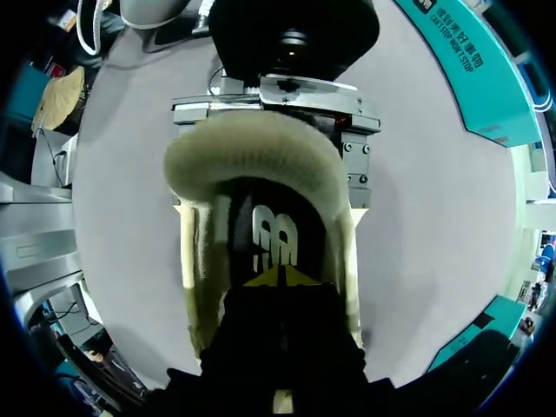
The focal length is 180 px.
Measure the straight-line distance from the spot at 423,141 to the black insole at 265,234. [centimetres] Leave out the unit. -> 19.5
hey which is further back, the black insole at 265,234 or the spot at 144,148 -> spot at 144,148
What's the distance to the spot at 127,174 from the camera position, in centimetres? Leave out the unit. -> 14.7
